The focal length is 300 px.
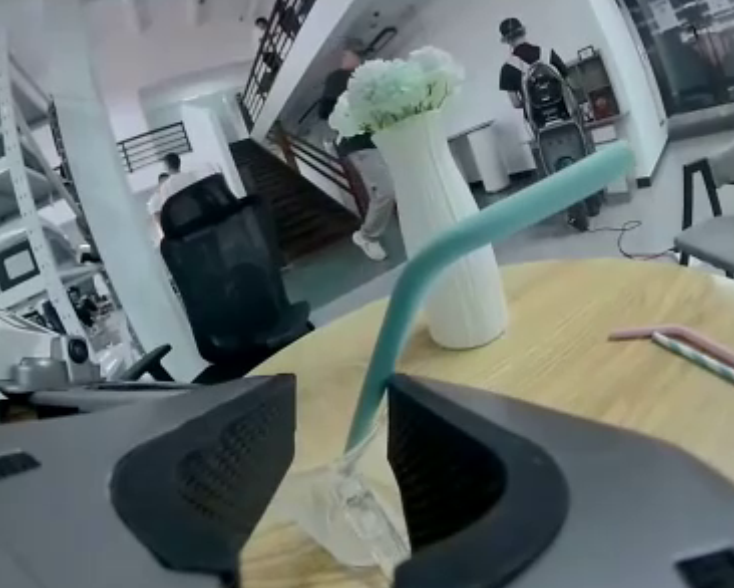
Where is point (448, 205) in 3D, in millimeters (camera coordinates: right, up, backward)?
(77, 80, -270)

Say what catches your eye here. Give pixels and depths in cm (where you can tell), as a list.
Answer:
- straw [454, 245]
- cup [345, 506]: 20.1 cm

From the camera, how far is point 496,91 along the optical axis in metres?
2.876

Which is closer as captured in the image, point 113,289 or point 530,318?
point 530,318

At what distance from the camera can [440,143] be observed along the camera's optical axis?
0.858 ft

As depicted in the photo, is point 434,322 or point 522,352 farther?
point 434,322

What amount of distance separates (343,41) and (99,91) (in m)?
3.374

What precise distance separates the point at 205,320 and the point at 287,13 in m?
4.588

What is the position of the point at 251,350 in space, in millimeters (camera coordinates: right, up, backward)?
(-437, -227, -1129)

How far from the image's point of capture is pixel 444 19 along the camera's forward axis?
108.12 inches

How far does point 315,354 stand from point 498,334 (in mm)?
248

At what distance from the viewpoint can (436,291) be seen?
30.6cm

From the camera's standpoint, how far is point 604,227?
2.037 metres

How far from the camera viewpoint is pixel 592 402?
0.198 m

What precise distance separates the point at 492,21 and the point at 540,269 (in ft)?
12.109

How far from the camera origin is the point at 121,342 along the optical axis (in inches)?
47.53

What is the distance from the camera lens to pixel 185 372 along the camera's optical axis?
1.400m

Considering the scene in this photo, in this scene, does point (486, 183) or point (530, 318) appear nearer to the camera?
point (530, 318)
